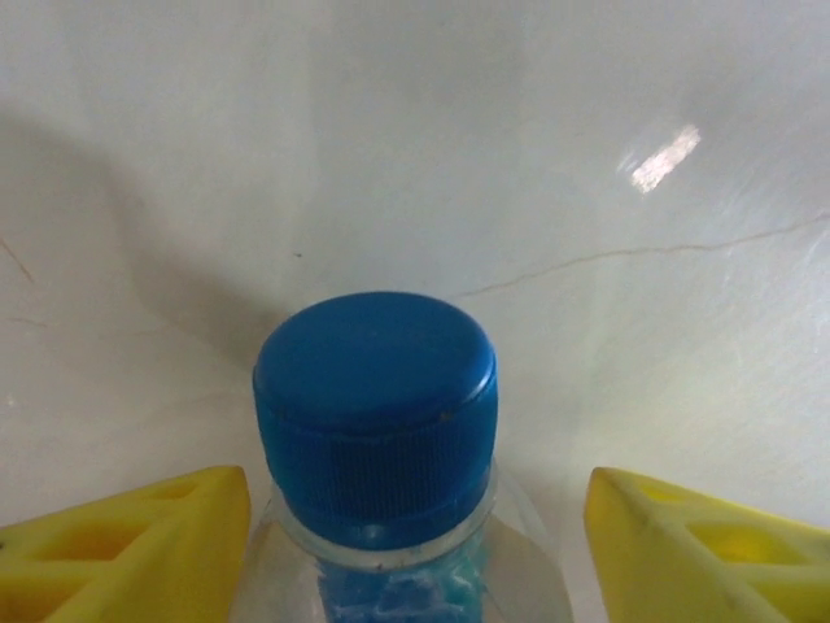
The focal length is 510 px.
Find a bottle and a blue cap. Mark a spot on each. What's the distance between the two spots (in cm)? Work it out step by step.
Bottle: at (393, 522), depth ≈ 6.1 cm
Blue cap: at (376, 395), depth ≈ 5.6 cm
Difference in the image plane ≈ 1.6 cm
Depth difference = 6.1 - 5.6 = 0.5 cm
Straight-line distance = sqrt(difference in the image plane^2 + depth difference^2) = sqrt(1.6^2 + 0.5^2) = 1.7 cm
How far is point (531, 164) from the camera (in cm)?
7.9
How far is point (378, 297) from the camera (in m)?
0.071
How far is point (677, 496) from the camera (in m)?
0.080
